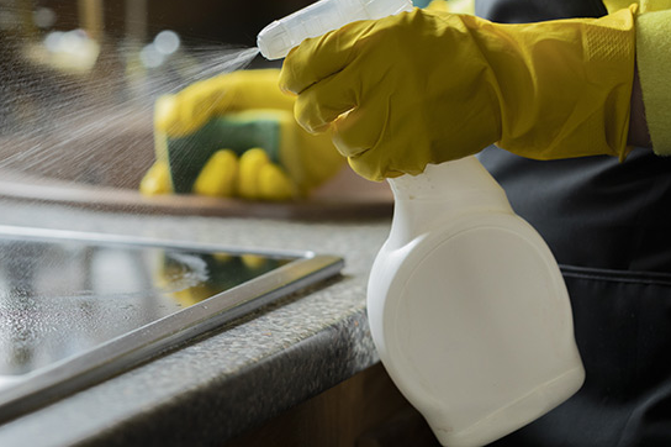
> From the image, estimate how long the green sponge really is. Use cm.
12cm
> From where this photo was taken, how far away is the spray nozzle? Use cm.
91cm
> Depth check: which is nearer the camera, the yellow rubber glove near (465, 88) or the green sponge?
the yellow rubber glove
